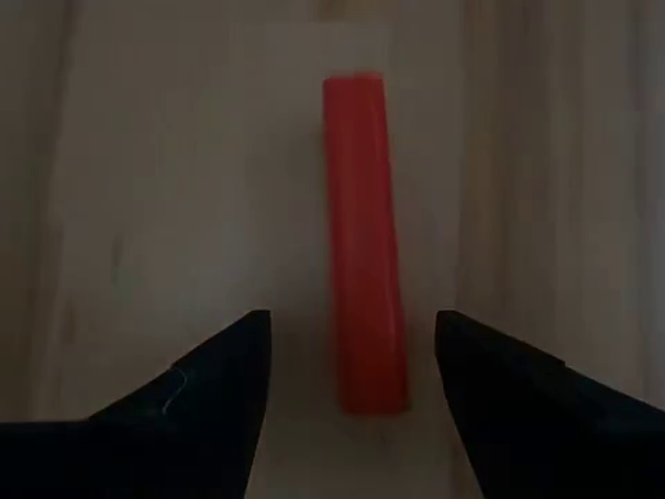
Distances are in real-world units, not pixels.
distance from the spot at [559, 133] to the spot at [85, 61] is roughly 0.140m
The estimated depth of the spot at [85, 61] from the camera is 0.131m.
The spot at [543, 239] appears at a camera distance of 0.126m.
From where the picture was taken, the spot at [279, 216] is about 0.125m away.
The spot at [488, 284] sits 0.123m from the camera.
